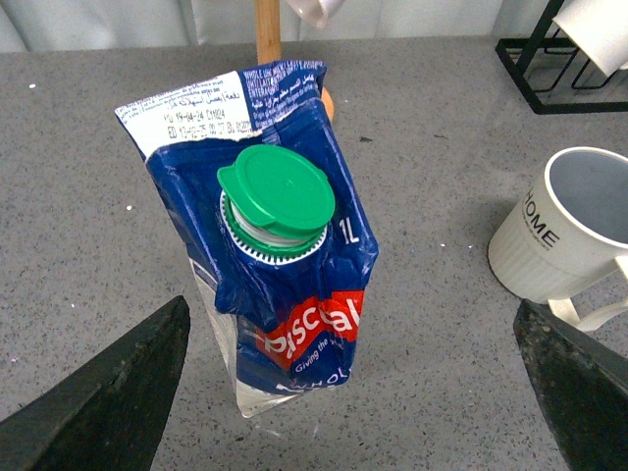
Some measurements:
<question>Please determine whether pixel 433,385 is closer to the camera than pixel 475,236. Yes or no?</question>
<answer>Yes</answer>
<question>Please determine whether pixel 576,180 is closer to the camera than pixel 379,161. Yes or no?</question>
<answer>Yes</answer>
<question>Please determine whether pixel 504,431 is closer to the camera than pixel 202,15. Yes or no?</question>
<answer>Yes</answer>
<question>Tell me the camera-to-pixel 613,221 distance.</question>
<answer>282 millimeters</answer>
